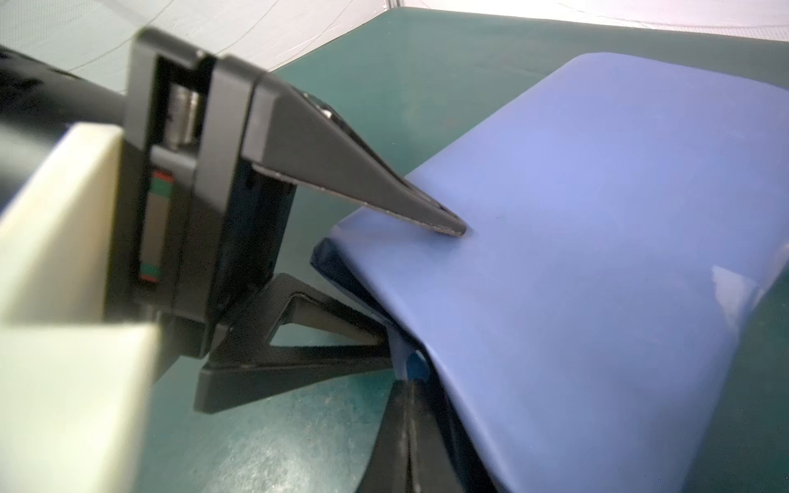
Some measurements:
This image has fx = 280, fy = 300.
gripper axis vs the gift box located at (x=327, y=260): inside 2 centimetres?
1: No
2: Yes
1
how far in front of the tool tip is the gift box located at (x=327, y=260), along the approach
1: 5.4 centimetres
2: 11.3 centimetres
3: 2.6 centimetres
1
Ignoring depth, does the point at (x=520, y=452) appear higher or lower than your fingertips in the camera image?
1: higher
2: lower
2
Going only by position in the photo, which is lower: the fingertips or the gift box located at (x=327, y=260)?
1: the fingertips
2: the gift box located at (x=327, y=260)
1
